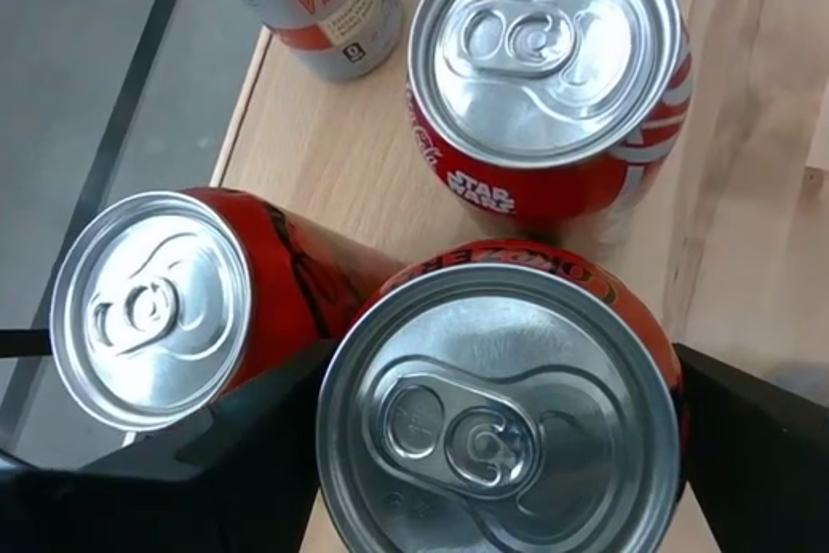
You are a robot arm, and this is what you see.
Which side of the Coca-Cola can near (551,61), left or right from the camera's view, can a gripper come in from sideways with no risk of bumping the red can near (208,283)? right
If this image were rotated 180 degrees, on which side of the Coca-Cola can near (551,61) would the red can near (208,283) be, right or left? right
